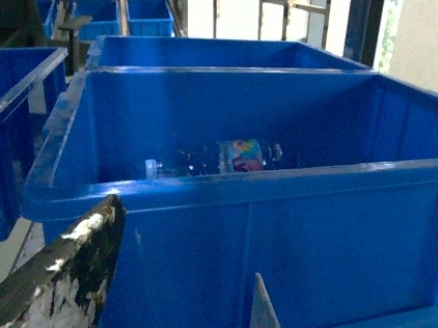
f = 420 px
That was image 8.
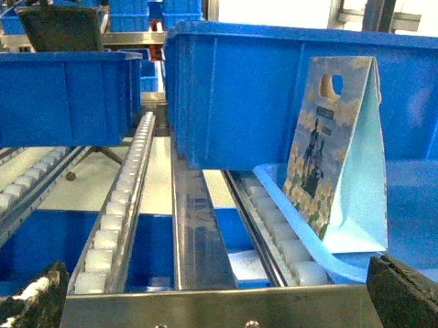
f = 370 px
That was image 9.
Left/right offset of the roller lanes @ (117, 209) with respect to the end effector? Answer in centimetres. Around 8.7 centimetres left.
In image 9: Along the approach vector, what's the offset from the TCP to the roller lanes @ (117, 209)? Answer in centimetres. Approx. 26.4 centimetres.
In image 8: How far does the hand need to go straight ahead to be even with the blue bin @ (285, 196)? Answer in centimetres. Around 14.2 centimetres forward.
